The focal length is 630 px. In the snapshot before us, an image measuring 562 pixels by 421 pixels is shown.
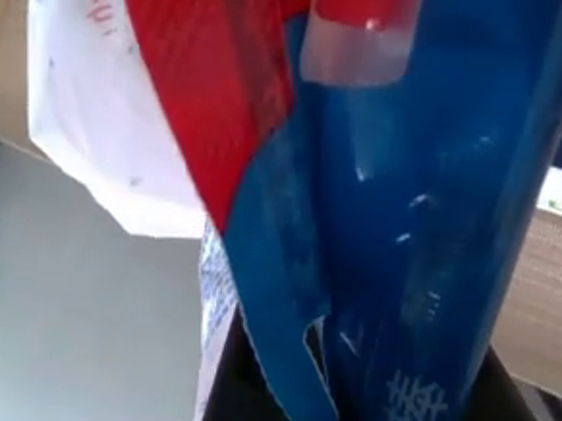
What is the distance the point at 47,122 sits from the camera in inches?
12.44

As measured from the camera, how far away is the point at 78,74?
1.080 feet

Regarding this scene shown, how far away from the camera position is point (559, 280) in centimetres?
34.5

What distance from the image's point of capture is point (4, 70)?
2.125ft

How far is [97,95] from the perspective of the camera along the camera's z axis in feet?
1.125

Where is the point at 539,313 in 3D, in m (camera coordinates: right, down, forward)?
(0.141, 0.057, 0.346)

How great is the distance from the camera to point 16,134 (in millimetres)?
613

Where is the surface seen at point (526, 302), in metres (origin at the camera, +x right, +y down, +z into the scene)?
(0.136, 0.051, 0.352)

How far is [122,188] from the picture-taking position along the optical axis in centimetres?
32.7

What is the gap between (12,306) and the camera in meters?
1.674

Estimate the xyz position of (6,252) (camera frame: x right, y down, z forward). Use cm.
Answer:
(-75.3, 11.4, 173.0)

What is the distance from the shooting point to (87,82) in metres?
0.337
